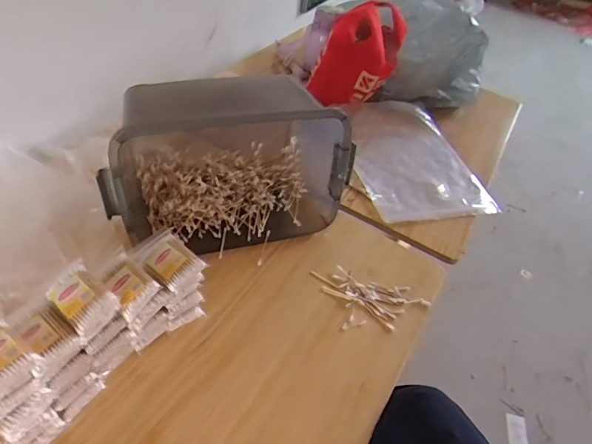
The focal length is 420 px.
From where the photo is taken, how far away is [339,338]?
26.04 inches

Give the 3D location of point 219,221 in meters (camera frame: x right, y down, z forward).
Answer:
(-0.141, -0.001, 0.774)

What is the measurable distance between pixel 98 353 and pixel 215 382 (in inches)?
6.37

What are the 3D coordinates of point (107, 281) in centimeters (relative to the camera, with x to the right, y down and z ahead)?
(-24.3, 7.7, 54.3)

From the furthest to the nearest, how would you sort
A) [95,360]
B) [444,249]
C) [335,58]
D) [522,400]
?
[522,400]
[335,58]
[444,249]
[95,360]

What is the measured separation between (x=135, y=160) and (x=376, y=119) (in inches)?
24.32

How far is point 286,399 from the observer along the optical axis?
60.1 centimetres

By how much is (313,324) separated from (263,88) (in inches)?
16.35

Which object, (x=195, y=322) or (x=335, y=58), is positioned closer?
(x=195, y=322)

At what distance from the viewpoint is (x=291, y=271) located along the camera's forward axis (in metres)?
0.751

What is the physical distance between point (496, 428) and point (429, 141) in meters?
0.873

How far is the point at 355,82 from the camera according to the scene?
1.091m

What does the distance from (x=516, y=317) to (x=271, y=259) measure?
134.0 centimetres

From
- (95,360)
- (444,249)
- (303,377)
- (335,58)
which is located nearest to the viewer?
(95,360)

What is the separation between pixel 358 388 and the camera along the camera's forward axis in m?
0.607

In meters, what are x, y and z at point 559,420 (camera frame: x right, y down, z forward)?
(0.848, 0.641, 1.358)

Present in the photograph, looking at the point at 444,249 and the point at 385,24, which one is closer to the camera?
the point at 444,249

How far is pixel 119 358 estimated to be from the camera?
1.895 feet

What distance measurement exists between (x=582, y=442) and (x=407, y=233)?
111.1 cm

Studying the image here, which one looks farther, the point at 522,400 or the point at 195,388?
the point at 522,400

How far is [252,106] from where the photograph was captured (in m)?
0.755

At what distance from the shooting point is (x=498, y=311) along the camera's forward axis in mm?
1691

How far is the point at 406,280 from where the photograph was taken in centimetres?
78.8
